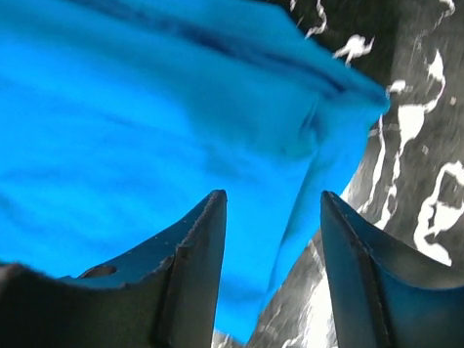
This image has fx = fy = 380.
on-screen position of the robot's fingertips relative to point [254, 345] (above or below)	Above
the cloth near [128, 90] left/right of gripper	Left
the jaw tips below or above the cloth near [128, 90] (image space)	Below
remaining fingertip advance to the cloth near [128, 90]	6 centimeters
